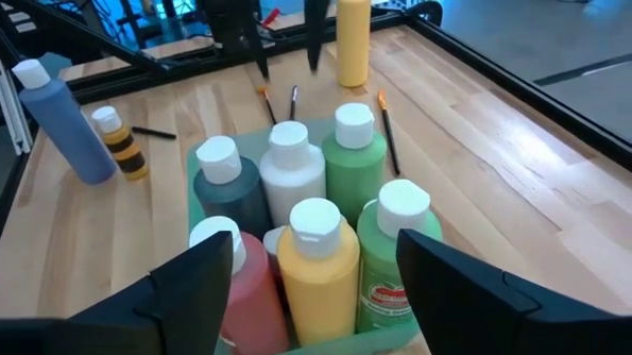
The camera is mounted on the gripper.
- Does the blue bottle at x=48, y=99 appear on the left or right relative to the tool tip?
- Left.
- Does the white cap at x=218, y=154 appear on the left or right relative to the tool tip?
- Left.
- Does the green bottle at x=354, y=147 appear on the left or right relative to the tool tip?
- Right.
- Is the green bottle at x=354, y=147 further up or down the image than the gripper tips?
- Up.
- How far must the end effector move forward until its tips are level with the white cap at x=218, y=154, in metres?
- Roughly 0.128 metres.
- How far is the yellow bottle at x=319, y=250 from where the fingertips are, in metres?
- Roughly 0.078 metres.
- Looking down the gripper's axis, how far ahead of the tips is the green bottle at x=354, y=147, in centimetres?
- Roughly 15.0 centimetres.
